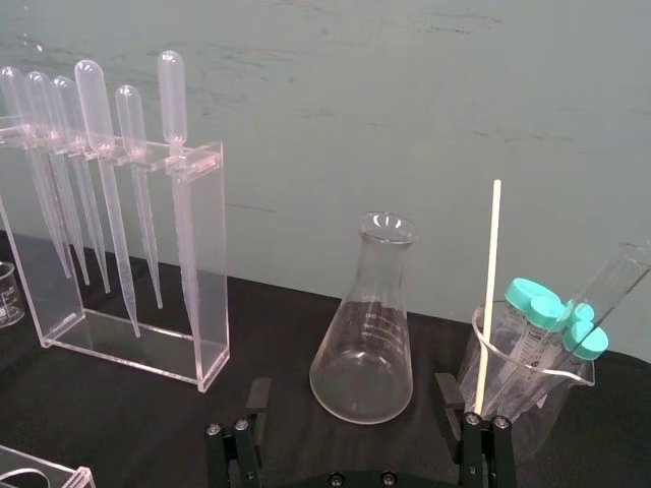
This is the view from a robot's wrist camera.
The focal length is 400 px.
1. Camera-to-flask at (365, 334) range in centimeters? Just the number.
28.2
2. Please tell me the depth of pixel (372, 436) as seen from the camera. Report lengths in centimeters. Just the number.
29.5
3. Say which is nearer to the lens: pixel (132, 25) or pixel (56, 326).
pixel (56, 326)
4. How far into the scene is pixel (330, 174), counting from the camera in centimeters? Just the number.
65.9
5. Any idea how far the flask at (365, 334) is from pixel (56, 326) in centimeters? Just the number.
27.3
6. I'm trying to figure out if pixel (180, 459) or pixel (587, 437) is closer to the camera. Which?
pixel (180, 459)
